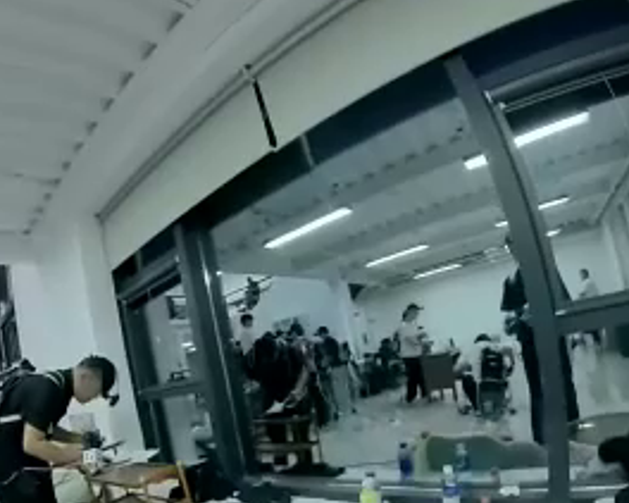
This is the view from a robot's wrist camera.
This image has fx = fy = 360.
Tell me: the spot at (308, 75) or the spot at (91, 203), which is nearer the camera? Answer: The spot at (308, 75).
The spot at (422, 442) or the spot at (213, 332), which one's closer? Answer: The spot at (422, 442).
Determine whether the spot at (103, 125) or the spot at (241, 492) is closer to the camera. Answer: The spot at (241, 492).
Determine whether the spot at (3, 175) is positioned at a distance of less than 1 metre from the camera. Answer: No.
